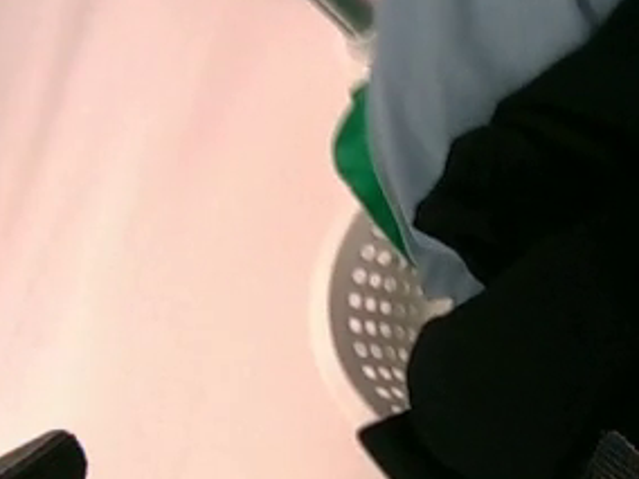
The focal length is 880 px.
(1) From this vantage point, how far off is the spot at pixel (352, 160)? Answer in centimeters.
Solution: 41.4cm
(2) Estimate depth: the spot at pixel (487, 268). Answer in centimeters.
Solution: 32.3cm
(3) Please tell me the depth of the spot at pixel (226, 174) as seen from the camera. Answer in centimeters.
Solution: 56.6cm
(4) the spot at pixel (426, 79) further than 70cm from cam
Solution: Nope
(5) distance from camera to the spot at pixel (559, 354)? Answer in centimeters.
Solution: 29.2cm
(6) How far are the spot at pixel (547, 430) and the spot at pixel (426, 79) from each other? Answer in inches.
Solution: 5.4in
